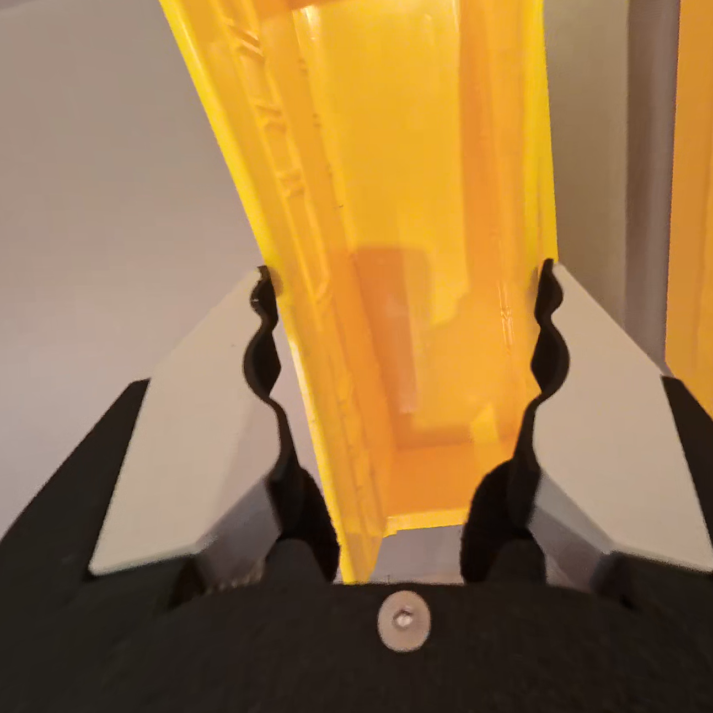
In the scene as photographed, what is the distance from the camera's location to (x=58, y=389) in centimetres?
39.7

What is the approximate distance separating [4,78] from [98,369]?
0.203 m

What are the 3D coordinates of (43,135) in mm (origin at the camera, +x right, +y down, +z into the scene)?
(-195, -144, 298)

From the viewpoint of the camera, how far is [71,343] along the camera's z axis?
37.3cm

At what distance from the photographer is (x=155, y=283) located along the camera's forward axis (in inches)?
13.14

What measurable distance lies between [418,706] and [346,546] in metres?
0.161

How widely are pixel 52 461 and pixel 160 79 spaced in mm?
339

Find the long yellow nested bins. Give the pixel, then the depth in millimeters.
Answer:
(386, 138), 208 millimeters

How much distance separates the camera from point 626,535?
2.39 inches

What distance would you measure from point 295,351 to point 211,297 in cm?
19.3

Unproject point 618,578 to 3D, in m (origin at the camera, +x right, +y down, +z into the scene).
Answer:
(0.037, 0.030, 0.060)

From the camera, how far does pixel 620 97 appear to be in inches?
8.63

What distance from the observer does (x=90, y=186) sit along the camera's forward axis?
1.011ft

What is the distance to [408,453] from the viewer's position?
287 millimetres

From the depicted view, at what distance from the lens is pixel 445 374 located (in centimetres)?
26.3
